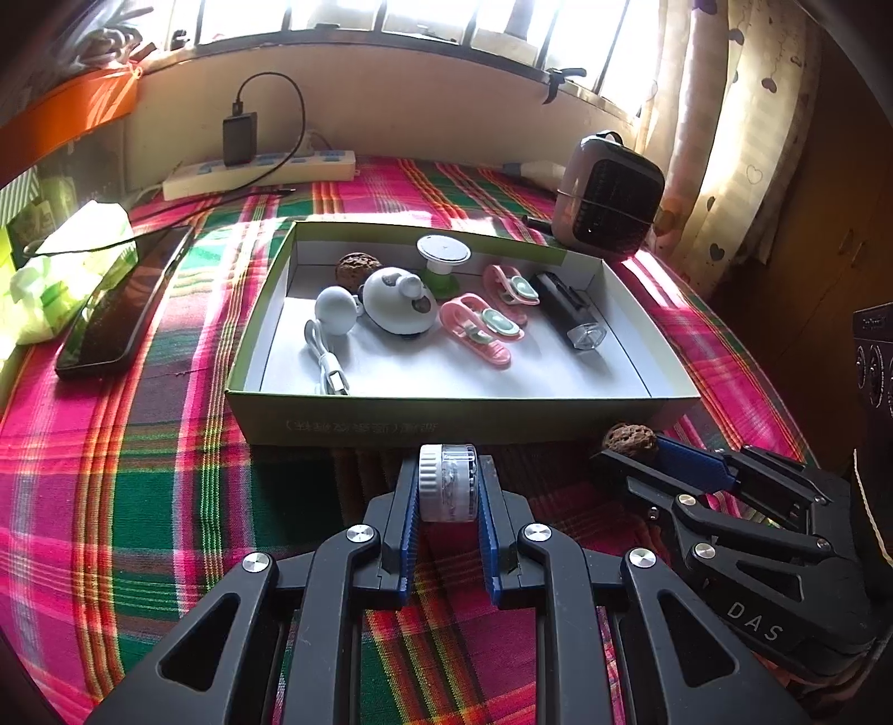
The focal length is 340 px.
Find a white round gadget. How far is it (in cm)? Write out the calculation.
Position in the image: (399, 301)
Endpoints: (374, 322), (422, 283)
Size in the image = √((422 − 374)² + (322 − 283)²) = 62 px
Physical size ≈ 3.5 cm
Depth = focal length × physical size ÷ size in the image = 340 × 3.5 ÷ 62 = 19.2 cm
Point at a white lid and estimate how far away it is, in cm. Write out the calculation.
Position in the image: (448, 480)
Endpoints: (418, 483), (478, 483)
Size in the image = 478 − 418 = 60 px
Physical size ≈ 1.9 cm
Depth = focal length × physical size ÷ size in the image = 340 × 1.9 ÷ 60 = 10.8 cm
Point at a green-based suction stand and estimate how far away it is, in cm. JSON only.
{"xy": [442, 262], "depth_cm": 19.8}
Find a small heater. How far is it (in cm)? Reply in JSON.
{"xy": [609, 201], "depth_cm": 29.0}
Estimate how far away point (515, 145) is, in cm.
49.6
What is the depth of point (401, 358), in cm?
18.1
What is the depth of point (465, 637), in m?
0.100
